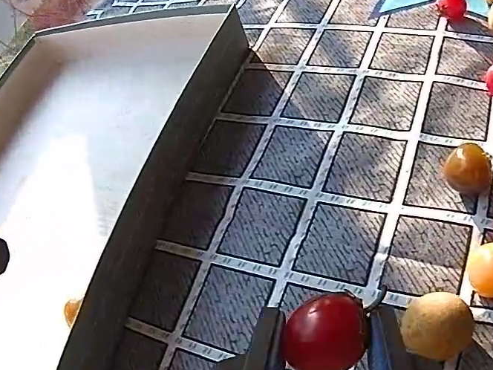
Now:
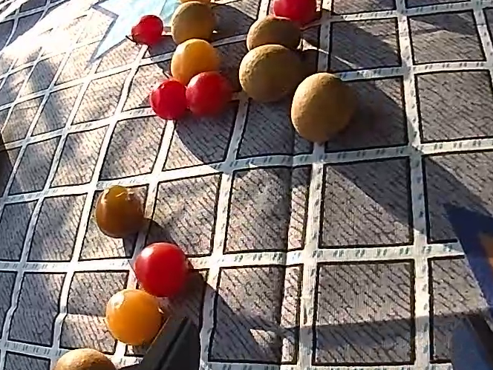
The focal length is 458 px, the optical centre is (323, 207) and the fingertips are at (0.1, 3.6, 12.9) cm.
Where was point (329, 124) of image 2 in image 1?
out of view
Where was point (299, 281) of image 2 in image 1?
out of view
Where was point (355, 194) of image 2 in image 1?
out of view
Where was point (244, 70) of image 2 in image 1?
out of view
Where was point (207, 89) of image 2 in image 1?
out of view
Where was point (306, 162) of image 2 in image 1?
out of view
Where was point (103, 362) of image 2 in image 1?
[469, 308]
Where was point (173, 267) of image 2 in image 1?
out of view
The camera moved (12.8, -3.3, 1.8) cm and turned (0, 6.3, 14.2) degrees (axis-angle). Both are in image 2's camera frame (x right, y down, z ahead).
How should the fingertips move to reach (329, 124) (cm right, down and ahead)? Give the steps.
In image 1: out of view, so can't triangulate
Estimated depth ≈ 17.8 cm
Right of the camera = (x - centre x) · depth / focal length = (329 - 323) · 17.8 / 458 = 0.2 cm
Down from the camera = (y - centre y) · depth / focal length = (124 - 207) · 17.8 / 458 = -3.2 cm
Offset = (right, down, depth) - fingertips = (0.2, -3.2, 17.8) - (0.1, 3.6, 12.9) = (0.1, -6.8, 4.9) cm
Would the fingertips close on that exact spot? no
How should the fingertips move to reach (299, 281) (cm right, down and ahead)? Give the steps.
In image 1: out of view, so can't triangulate
Estimated depth ≈ 16.2 cm
Right of the camera = (x - centre x) · depth / focal length = (299 - 323) · 16.2 / 458 = -0.8 cm
Down from the camera = (y - centre y) · depth / focal length = (281 - 207) · 16.2 / 458 = 2.6 cm
Offset = (right, down, depth) - fingertips = (-0.8, 2.6, 16.2) - (0.1, 3.6, 12.9) = (-0.9, -1.0, 3.3) cm
Would the fingertips close on that exact spot? no
